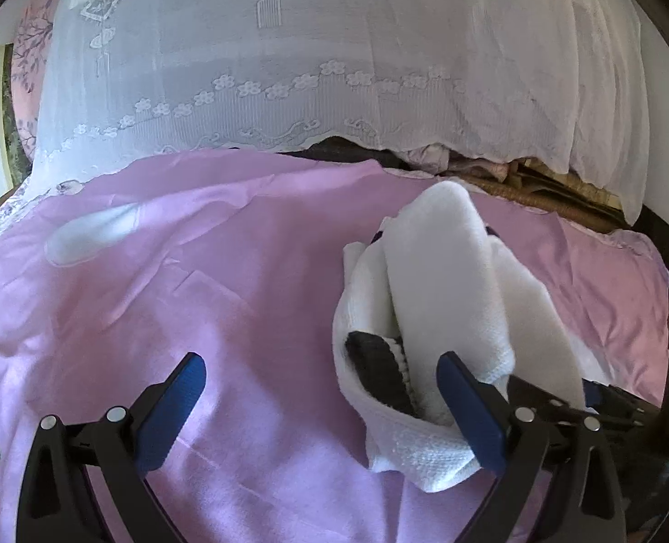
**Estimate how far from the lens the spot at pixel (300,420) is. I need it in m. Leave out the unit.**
0.143

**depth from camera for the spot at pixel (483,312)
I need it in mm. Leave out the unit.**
113

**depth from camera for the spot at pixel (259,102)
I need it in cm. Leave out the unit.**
50.4

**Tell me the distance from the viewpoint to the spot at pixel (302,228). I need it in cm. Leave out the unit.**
31.3

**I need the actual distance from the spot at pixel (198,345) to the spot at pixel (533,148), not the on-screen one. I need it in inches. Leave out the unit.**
26.9

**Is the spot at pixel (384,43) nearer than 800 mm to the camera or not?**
yes

